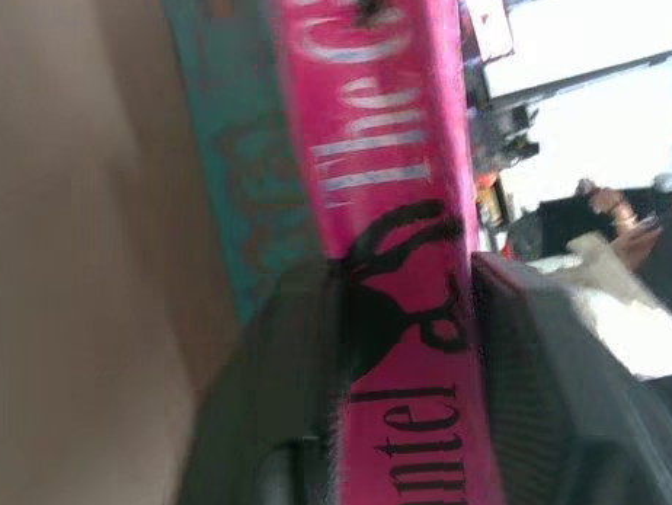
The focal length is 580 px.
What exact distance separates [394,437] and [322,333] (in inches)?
1.18

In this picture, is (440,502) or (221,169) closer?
(440,502)

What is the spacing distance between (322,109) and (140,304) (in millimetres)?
83

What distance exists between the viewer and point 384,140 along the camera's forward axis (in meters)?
0.081

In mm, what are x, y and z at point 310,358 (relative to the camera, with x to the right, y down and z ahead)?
(-3, 12, 67)

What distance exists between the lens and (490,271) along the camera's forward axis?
0.084m

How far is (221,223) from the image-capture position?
187mm

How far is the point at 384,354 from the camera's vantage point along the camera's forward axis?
0.290 feet

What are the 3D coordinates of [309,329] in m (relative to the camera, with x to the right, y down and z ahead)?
(-0.003, 0.009, 0.072)

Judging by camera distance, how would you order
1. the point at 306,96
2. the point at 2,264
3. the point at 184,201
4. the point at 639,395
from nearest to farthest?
1. the point at 639,395
2. the point at 306,96
3. the point at 2,264
4. the point at 184,201

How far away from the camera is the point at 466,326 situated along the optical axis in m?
0.084

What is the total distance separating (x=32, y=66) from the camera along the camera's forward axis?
0.129 metres

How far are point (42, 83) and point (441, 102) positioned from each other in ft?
0.321

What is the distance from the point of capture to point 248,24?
0.175 m

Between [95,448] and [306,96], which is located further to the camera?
[95,448]

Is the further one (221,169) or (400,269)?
(221,169)

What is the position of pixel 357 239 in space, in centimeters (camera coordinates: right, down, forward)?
(0.3, -0.2, 8.4)

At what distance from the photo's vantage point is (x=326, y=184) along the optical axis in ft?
0.273

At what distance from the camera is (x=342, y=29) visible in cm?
7.9

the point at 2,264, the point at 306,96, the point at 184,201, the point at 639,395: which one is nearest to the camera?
the point at 639,395

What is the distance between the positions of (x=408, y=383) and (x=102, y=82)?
4.50 inches

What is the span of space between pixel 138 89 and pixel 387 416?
12.2cm

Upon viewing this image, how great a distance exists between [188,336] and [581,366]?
0.115 metres
